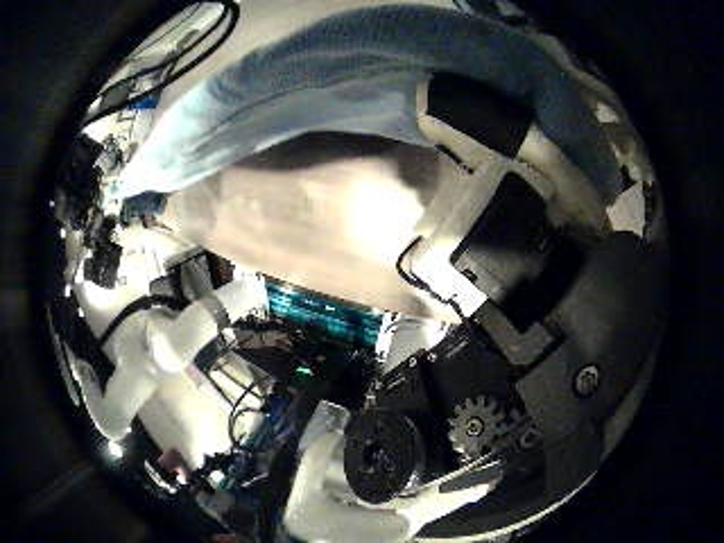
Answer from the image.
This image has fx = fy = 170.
Measured in 3D, the distance from the spot at <444, 175> to the spot at <272, 238> is 10.5in.
The spot at <252, 182> sits 9.4in from the camera.
The spot at <444, 175> is at a depth of 6.6in.
In terms of distance to the camera, between the spot at <279, 213> and the spot at <227, 263> the larger belongs to the spot at <227, 263>.
The camera is separated from the spot at <335, 313> by 16.0in.
The estimated depth of the spot at <306, 383> from the camera is 13.2in.
The picture puts the spot at <272, 238> at a depth of 10.6in.
